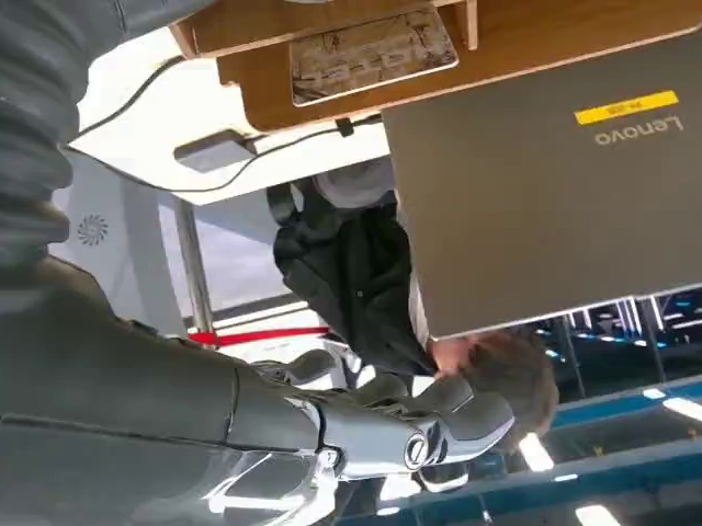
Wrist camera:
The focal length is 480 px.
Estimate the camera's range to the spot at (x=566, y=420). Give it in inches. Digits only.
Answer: 198.5
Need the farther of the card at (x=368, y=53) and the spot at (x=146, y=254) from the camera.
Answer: spot at (x=146, y=254)
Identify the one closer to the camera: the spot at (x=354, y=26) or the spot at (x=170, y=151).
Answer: spot at (x=354, y=26)
